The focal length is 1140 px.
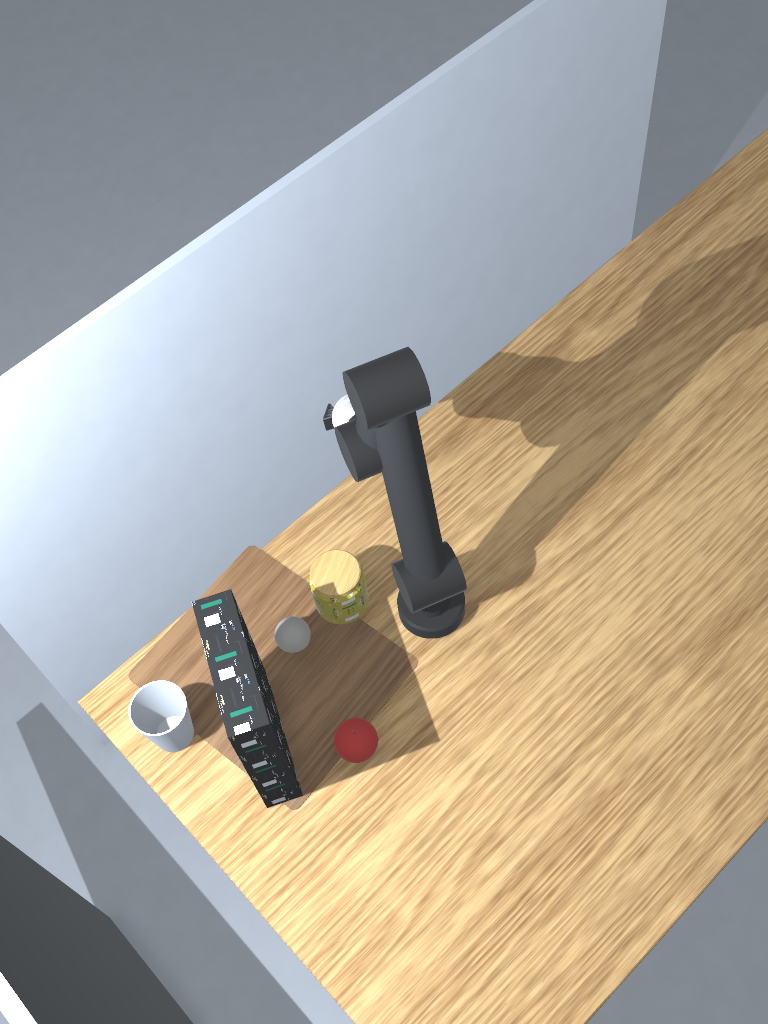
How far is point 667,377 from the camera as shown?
2.04 metres

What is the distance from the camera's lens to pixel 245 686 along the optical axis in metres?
1.47

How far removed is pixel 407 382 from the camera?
1.44 meters

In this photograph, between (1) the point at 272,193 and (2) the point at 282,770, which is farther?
(1) the point at 272,193

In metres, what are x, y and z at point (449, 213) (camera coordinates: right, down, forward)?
(0.133, -0.606, 2.322)

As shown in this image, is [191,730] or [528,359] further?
[528,359]

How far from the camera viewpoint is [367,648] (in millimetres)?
1808

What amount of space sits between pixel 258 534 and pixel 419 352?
1.797 feet

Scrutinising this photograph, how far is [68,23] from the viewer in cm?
409.5

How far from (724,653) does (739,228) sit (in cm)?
90.0

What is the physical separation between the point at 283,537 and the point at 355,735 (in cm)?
40.3

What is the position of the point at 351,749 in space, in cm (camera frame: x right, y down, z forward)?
(-4.7, 34.6, 166.9)

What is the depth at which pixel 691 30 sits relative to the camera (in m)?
3.81

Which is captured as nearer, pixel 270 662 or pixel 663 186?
pixel 270 662

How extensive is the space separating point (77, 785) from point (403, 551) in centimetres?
132.5

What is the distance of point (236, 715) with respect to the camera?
1.45m

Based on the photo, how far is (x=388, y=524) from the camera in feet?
6.32
